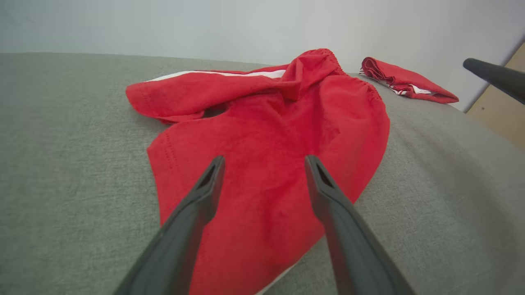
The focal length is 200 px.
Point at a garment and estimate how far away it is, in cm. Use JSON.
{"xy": [405, 82], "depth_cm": 40.7}
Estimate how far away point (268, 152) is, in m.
0.181
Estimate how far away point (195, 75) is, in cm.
19.3
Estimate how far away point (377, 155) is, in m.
0.205
